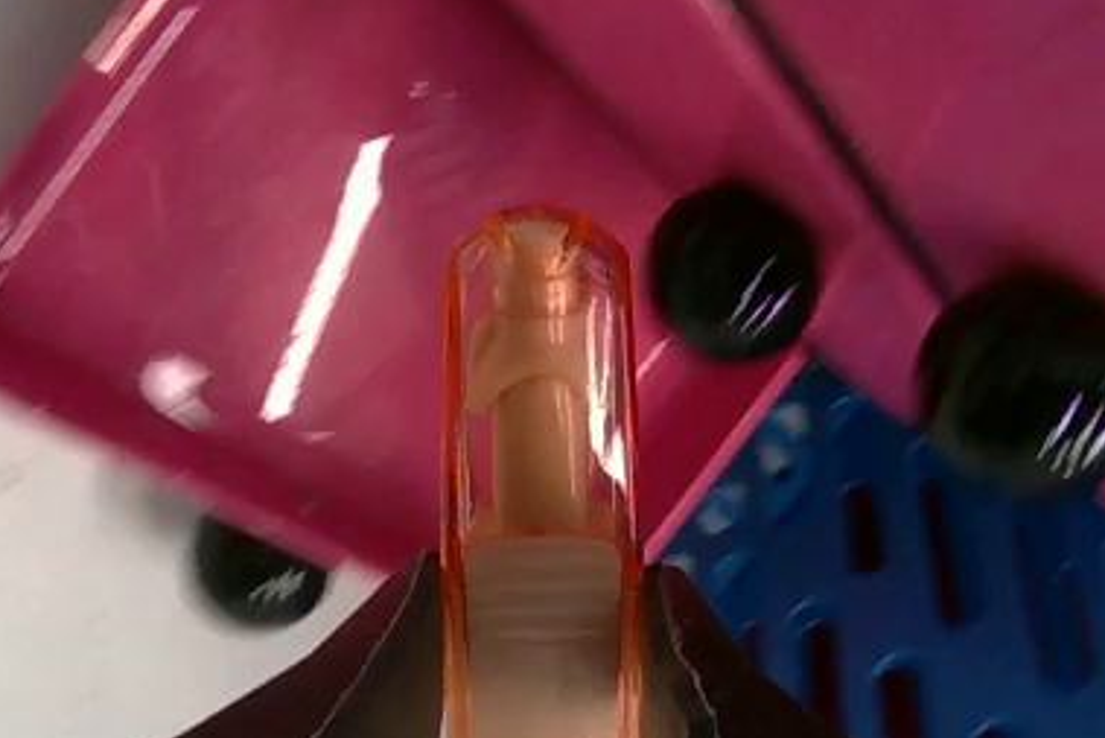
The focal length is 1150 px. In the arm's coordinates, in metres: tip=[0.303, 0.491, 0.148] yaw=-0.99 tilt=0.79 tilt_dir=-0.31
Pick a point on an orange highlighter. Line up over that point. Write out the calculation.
Orange highlighter: at (537, 579)
Where the gripper would land: (544, 575)
Gap right in the image ≈ -0.006 m
Gap up in the image ≈ 0.005 m
Image right, in the arm's axes = (cos(yaw), sin(yaw)) = (cos(-0.99), sin(-0.99)) = (0.549, -0.836)
Image up, in the arm's axes = (-sin(yaw), cos(yaw)) = (0.836, 0.549)
Move = gap right × image right + gap up × image up = -0.006 × (0.549, -0.836) + 0.005 × (0.836, 0.549) = (0.001, 0.008) m
Target = tip + move = (0.303, 0.491) + (0.001, 0.008) = (0.304, 0.499) m
Length of the move = √(0.001² + 0.008²) = 0.008 m
Lined up before moving (within 0.02 m)? 0.008 < 0.02, so yes
